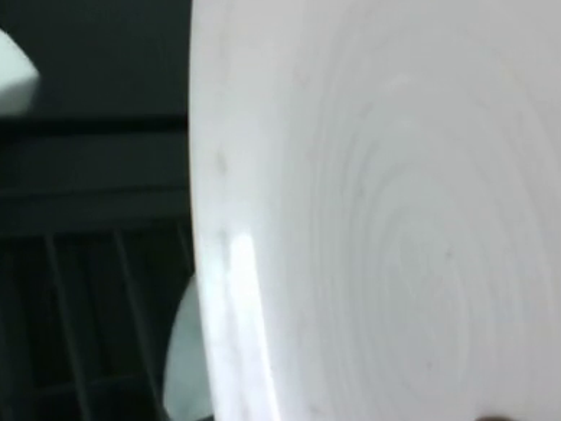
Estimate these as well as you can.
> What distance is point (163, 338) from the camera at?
Roughly 37.7 centimeters.
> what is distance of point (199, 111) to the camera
Roughly 21.5 centimeters.
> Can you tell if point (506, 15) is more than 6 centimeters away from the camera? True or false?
True.
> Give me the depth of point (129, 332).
Roughly 37.3 centimeters.
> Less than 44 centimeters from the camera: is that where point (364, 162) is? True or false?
True.
